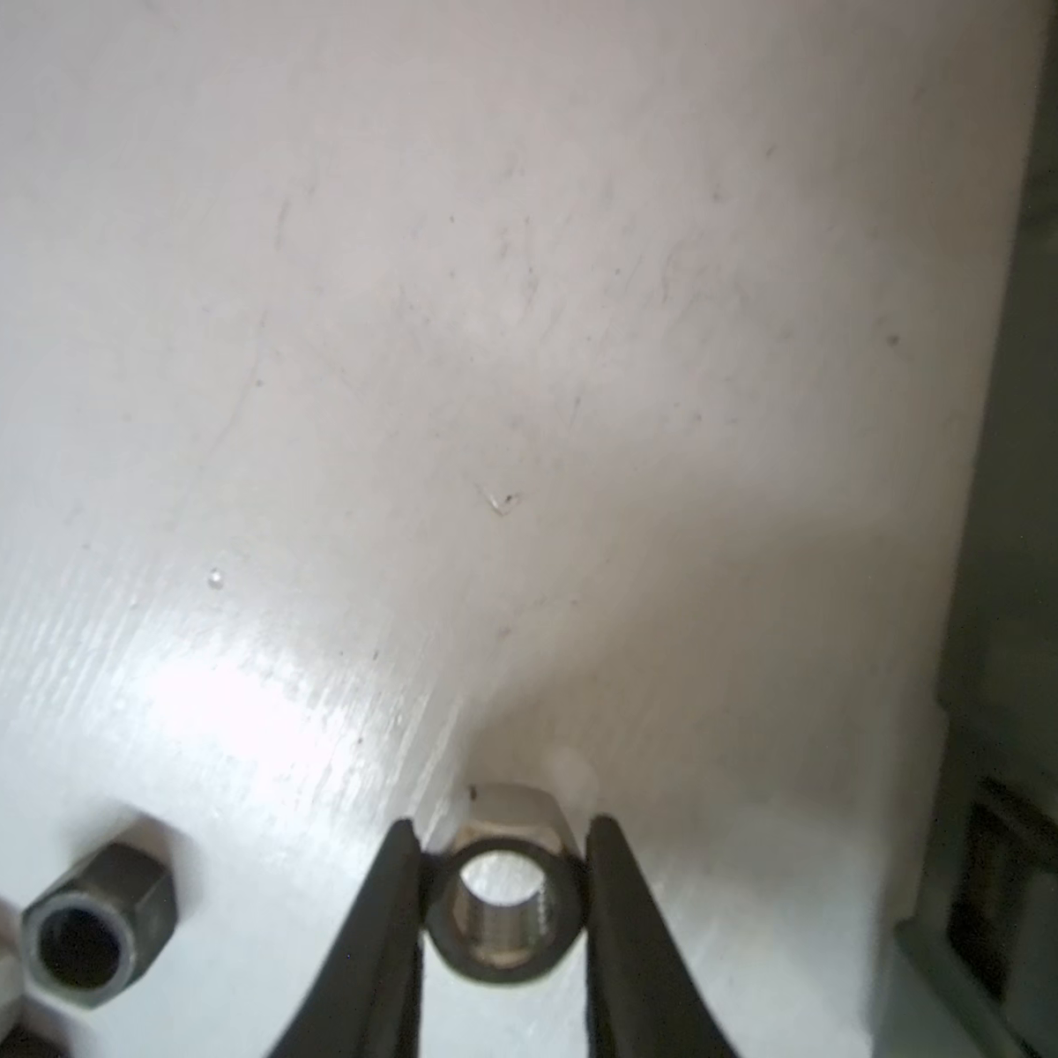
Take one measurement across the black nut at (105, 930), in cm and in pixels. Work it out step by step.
Actual size ≈ 2.1 cm
Edges: (63, 878), (142, 975)
Apparent size = sqrt((142 - 63)^2 + (975 - 878)^2) = 125 px
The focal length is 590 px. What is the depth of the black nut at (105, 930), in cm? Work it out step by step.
Distance from the camera = focal length * actual size / apparent size = 590 * 2.1 / 125 = 9.9 cm
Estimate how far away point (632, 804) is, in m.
0.110
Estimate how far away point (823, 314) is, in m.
0.099
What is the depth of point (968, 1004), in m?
0.087
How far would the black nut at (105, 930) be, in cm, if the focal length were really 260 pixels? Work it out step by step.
Distance from the camera = focal length * actual size / apparent size = 260 * 2.1 / 125 = 4.4 cm
